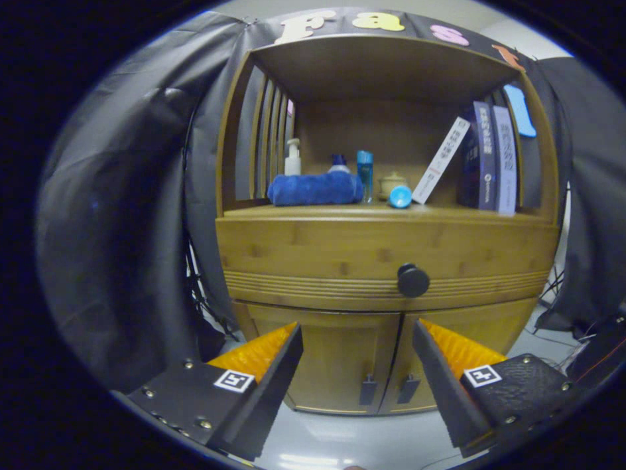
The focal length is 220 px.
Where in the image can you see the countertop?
[339,212]

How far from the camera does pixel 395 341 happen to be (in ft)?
0.828

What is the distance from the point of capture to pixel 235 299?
0.293 m

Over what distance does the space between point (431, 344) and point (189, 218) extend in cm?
73.0

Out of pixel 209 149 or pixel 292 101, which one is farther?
pixel 209 149

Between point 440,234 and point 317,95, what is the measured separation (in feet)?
1.750

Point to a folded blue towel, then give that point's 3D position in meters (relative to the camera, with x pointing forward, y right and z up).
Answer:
(315,188), at (0.364, 0.002, 0.090)

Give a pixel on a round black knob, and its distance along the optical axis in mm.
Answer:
(413, 280), 204 mm

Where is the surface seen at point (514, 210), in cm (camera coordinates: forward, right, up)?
(23.0, 31.0, 5.1)

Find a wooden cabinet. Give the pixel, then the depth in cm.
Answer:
[386,261], 22.9 cm

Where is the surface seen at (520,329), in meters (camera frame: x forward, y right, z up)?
(0.198, 0.329, -0.181)

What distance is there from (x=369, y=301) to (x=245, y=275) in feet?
0.535

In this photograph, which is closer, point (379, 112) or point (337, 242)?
point (337, 242)

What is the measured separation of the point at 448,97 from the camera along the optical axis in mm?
383

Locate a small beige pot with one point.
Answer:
[391,184]

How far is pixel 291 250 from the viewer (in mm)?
253

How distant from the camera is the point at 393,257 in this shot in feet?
0.743

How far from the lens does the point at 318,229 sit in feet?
0.790

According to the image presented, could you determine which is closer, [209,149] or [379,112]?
[379,112]

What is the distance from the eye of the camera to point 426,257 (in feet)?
0.711

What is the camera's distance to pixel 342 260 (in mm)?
240

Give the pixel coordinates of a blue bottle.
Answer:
(365,173)

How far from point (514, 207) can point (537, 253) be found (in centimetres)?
12.4
